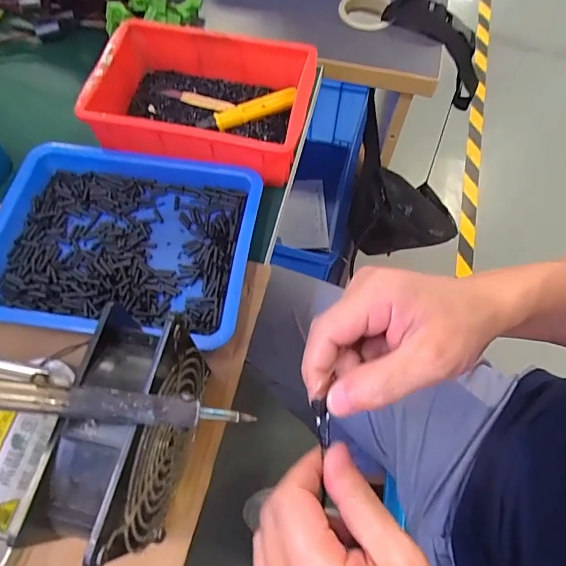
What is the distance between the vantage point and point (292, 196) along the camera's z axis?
117.8cm

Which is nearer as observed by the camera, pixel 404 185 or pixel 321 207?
pixel 404 185

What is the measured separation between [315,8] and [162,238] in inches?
18.63

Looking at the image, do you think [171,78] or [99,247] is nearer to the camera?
[99,247]

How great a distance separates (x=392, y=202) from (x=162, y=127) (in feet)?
1.287

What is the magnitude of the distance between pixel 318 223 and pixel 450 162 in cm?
52.5

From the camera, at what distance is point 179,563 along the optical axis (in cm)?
28.1

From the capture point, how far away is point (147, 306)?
13.64 inches

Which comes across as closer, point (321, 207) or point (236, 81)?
point (236, 81)

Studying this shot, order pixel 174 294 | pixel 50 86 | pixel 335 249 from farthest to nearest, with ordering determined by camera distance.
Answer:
pixel 335 249 → pixel 50 86 → pixel 174 294

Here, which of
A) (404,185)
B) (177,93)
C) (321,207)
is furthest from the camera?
(321,207)

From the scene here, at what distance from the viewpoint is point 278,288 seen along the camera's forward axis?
0.568m

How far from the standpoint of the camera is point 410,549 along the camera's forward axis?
0.687 feet

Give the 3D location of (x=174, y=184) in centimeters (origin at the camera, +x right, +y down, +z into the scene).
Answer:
(-10.1, -9.3, 40.4)

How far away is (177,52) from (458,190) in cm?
120.8

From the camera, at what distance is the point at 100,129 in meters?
0.381

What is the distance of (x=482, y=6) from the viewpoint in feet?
6.245

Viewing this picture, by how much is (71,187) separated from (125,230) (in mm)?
70

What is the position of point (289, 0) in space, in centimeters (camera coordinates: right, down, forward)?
(0.9, -41.7, 63.5)

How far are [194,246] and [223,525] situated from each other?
2.424 feet

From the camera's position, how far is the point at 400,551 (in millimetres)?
208

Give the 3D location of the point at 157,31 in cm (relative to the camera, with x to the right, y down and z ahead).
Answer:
(-12.4, -24.8, 42.4)

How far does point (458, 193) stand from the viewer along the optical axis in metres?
1.434
